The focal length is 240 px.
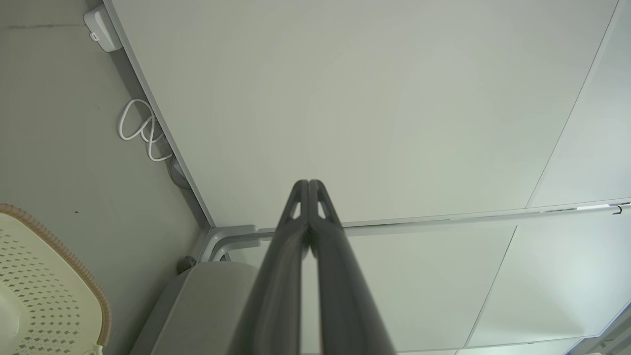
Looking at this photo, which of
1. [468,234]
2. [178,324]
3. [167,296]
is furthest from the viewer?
[468,234]

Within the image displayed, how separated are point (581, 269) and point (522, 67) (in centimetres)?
106.1

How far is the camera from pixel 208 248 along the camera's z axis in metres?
0.90

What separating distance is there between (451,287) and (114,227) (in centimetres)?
134.5

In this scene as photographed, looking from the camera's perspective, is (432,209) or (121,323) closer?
(121,323)

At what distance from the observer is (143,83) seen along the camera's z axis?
0.63m

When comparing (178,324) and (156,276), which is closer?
(178,324)

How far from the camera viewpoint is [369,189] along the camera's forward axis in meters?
0.83

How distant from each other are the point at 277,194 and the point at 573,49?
92.1 cm

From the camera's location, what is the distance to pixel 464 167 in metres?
0.77

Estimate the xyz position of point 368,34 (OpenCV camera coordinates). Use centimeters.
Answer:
(12.5, -32.7, 56.9)

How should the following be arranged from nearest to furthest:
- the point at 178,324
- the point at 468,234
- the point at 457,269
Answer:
1. the point at 178,324
2. the point at 468,234
3. the point at 457,269

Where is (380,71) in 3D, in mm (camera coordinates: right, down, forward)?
(166, -258, 615)

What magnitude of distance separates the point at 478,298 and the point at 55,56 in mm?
1770

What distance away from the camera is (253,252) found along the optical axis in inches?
40.47

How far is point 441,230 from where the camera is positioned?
3.018 feet

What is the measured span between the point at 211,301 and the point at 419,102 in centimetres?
75.9

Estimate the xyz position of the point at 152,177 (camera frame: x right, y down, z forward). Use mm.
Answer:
(-506, 20, 730)

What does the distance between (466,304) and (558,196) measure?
0.73m

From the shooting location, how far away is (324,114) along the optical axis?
0.68m

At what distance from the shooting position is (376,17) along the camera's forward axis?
0.55 m

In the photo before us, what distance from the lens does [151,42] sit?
57.7 centimetres

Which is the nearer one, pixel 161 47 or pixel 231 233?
pixel 161 47
